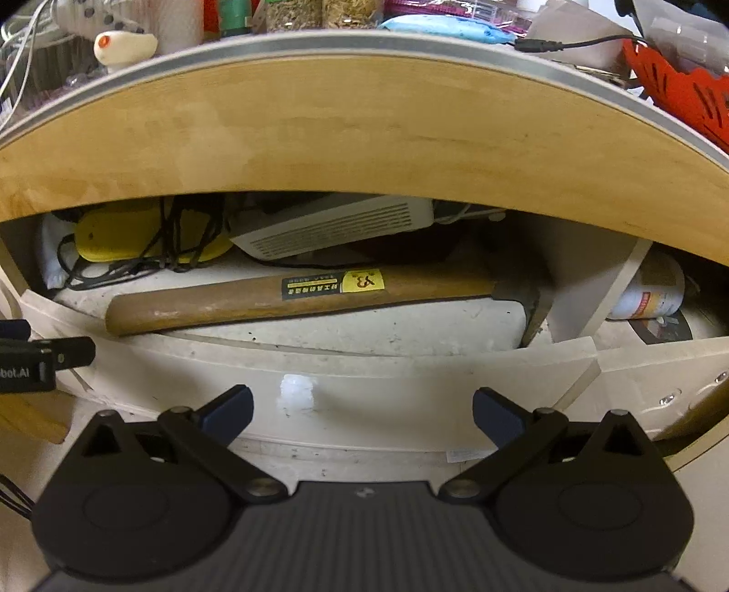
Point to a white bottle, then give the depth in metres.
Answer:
(650,292), 0.191 metres

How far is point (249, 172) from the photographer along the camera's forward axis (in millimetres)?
107

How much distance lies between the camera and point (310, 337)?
0.21 metres

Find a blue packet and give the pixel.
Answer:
(436, 28)

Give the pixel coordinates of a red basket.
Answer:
[683,96]

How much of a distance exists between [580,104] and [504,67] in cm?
2.8

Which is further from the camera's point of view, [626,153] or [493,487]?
[626,153]

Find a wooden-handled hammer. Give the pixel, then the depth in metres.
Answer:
(296, 297), 0.208 metres

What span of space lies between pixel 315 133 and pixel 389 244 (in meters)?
0.15

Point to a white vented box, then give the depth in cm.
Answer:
[336,222], 21.6 cm

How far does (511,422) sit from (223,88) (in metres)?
0.14

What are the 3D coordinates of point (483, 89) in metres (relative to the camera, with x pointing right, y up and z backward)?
(0.035, 0.064, -0.079)

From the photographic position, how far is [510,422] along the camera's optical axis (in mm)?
98

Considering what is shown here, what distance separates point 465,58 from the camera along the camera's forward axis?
0.239 feet

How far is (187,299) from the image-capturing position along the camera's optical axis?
0.672 feet

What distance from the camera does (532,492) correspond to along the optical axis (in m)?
0.05

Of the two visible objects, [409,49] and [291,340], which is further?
[291,340]

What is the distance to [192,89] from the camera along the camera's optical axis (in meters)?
0.08

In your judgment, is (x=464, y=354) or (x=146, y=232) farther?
(x=146, y=232)

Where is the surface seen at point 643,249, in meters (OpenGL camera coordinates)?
(0.146, 0.031, -0.129)

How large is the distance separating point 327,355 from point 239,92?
0.517 feet

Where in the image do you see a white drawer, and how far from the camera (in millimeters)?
(364, 383), 205 millimeters

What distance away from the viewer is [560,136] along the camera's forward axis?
8.5 cm
